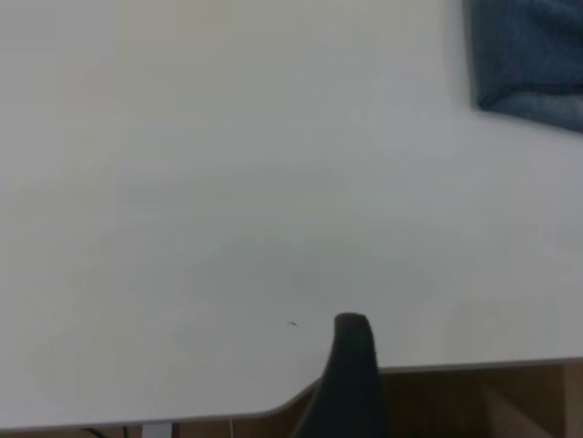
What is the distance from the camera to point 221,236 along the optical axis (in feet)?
1.417

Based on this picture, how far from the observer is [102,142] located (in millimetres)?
468

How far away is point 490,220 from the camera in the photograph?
1.441 feet

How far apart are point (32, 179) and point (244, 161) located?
0.170m

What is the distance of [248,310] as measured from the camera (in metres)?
0.401

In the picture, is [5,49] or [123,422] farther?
[5,49]

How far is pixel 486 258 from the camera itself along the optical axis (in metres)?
0.423

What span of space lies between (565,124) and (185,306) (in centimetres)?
34.2

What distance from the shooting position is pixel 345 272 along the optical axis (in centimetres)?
41.7

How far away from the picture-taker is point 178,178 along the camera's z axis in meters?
0.455

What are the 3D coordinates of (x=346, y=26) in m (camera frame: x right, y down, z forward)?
(0.045, -0.185, 0.523)

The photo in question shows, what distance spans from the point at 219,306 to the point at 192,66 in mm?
224

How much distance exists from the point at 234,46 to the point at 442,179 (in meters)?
0.220

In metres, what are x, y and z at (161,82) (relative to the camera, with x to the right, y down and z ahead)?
(-0.119, -0.125, 0.491)

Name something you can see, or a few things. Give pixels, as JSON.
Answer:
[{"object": "pants", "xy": [528, 55]}]

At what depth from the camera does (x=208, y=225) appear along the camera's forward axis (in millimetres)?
436

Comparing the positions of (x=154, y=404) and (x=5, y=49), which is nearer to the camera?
(x=154, y=404)
